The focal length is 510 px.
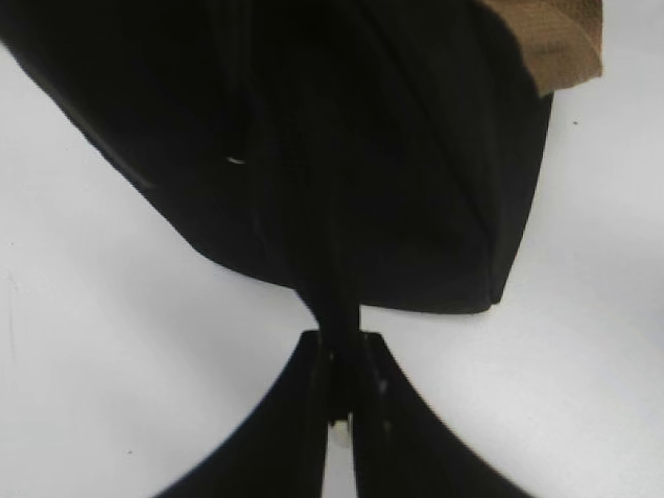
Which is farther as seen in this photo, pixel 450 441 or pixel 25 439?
pixel 25 439

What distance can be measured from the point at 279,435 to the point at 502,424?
0.148 m

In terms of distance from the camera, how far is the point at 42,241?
11.32 inches

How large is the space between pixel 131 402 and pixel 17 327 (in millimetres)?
83

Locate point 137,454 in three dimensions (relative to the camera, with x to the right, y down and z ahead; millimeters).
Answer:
(-86, 91, 231)

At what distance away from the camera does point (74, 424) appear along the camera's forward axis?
243 mm

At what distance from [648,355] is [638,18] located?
0.159 meters

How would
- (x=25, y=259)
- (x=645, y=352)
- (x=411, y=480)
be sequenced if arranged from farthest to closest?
(x=25, y=259) > (x=645, y=352) > (x=411, y=480)

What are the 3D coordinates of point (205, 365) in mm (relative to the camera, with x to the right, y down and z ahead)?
(-59, 54, 242)

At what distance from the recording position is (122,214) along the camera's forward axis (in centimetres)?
28.3

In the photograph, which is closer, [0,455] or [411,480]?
[411,480]

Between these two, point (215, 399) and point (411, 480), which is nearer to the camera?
point (411, 480)

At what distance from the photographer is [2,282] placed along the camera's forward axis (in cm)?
28.5

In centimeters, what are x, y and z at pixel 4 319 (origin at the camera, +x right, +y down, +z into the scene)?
(-17.3, 3.7, 27.6)

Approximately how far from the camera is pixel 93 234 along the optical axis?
0.924ft

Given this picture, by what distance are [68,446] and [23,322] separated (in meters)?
0.073

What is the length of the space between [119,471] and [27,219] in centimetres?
15.5

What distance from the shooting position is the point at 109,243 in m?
0.278

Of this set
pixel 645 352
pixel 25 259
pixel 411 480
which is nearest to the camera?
pixel 411 480

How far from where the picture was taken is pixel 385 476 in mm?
67

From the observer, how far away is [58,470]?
0.778ft

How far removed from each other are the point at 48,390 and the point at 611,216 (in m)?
0.270

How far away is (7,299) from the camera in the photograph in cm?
28.0
